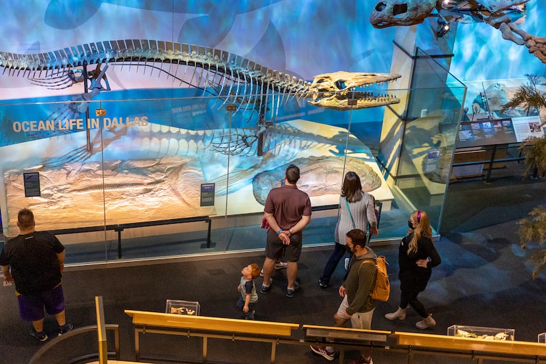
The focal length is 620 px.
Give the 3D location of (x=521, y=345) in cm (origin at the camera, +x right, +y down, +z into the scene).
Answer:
(184, 121, 457)

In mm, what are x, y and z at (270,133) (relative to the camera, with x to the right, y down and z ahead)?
(-27, -560, 7102)

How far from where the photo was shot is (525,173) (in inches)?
279

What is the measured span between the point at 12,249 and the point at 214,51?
3.70m

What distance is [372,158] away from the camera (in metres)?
7.61

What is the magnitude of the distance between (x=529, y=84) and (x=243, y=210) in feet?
22.8

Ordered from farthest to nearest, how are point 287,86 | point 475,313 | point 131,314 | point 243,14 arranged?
point 243,14
point 287,86
point 475,313
point 131,314

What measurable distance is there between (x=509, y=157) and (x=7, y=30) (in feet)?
26.1

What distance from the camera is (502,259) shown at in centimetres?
763

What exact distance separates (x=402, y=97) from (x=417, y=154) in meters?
0.90

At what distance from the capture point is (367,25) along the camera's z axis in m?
10.1

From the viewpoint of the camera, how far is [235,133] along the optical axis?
22.6ft

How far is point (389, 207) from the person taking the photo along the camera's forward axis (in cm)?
791

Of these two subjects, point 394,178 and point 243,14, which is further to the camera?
point 243,14

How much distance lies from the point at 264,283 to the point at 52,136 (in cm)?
265

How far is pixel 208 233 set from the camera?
285 inches

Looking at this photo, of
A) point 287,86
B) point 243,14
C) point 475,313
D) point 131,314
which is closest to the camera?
point 131,314

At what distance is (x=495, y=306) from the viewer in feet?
21.9

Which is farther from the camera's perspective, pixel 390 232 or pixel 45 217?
pixel 390 232

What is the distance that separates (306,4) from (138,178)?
4.43m

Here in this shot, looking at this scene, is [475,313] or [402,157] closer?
[475,313]

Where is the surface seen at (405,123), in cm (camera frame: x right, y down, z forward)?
(168, -74, 781)

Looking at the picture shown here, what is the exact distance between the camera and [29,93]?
28.8 feet
